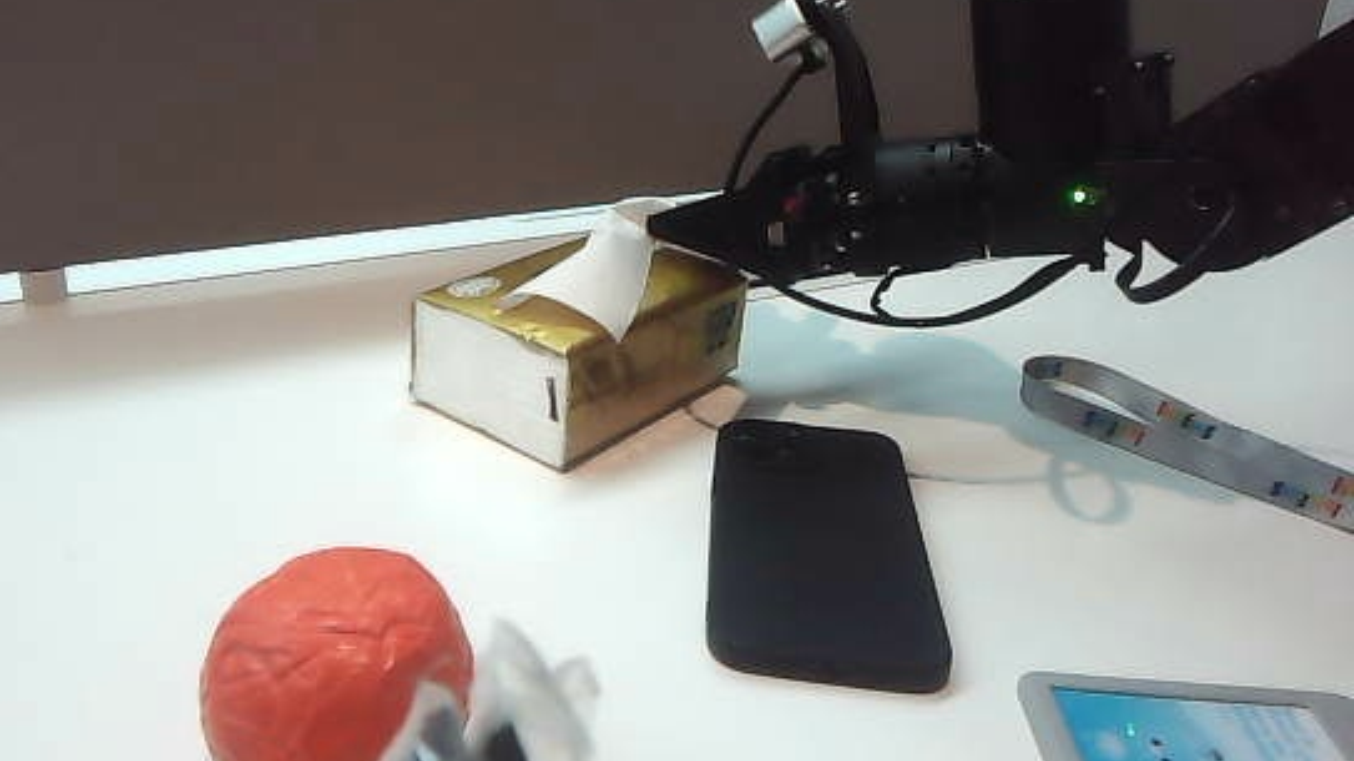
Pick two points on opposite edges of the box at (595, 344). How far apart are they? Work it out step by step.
Actual size ≈ 16.3 cm
Edge pixels: (423, 403), (744, 295)
Size in the image = √((744 - 423)² + (403 - 295)²) = 339 px
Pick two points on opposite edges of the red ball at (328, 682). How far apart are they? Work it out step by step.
Actual size ≈ 5.5 cm
Edge pixels: (245, 592), (386, 744)
Size in the image = √((386 - 245)² + (744 - 592)²) = 207 px
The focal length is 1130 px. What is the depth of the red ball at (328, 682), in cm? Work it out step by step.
Distance from the camera = focal length × actual size / size in the image = 1130 × 5.5 / 207 = 30.0 cm
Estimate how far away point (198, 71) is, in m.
0.624
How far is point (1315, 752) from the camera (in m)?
0.341
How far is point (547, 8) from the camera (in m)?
0.702
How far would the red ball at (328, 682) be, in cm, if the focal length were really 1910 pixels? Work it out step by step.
Distance from the camera = focal length × actual size / size in the image = 1910 × 5.5 / 207 = 50.7 cm
